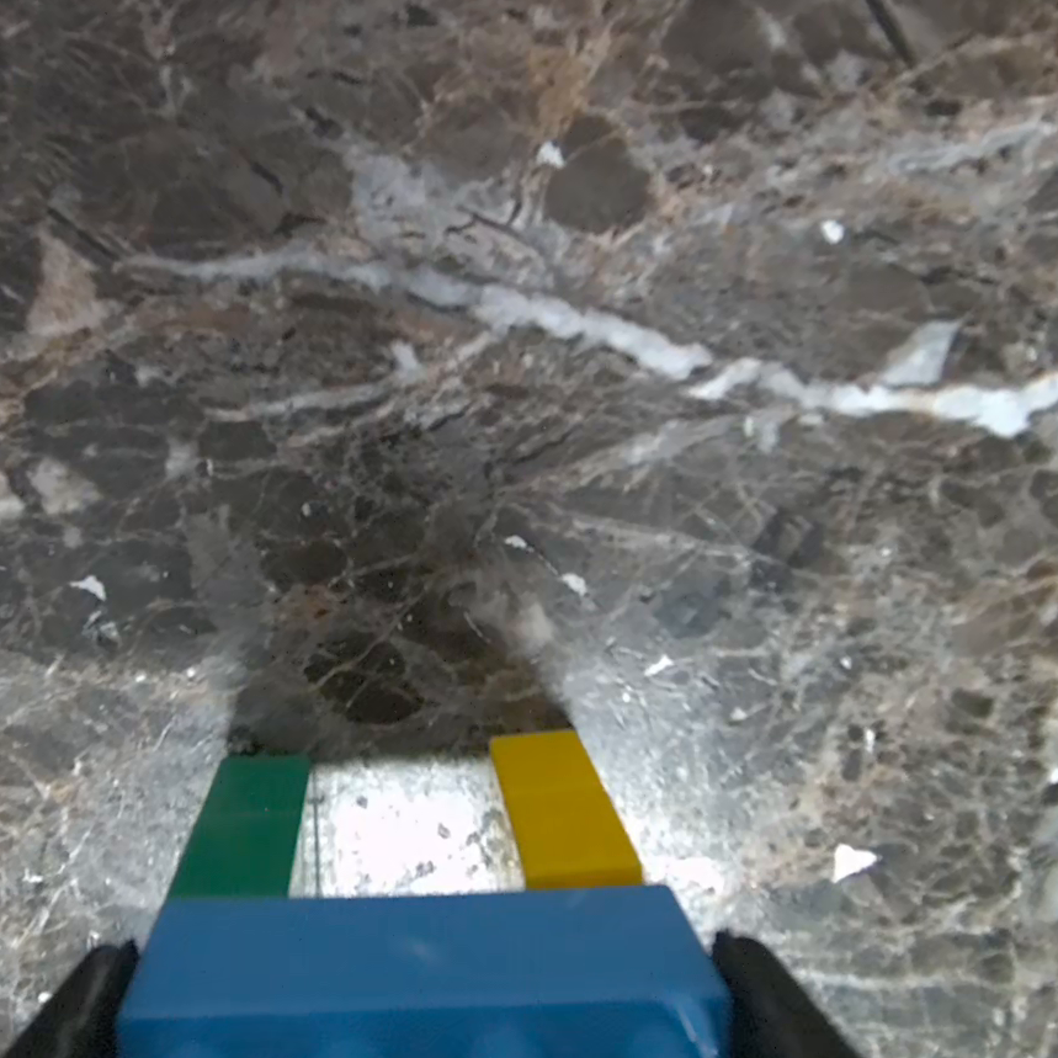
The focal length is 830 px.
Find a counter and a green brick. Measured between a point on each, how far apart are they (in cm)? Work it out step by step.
Counter: pixel (397, 303), depth ≈ 13.2 cm
Green brick: pixel (250, 828), depth ≈ 12.2 cm
Gap across the image ≈ 7.8 cm
Depth gap = 13.2 - 12.2 = 1.0 cm
Distance = √(gap across the image² + depth gap²) = √(7.8² + 1.0²) = 7.9 cm
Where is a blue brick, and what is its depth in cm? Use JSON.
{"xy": [421, 1010], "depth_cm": 7.9}
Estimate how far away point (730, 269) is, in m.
0.13
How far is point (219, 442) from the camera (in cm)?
13.5
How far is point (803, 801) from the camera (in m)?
0.15
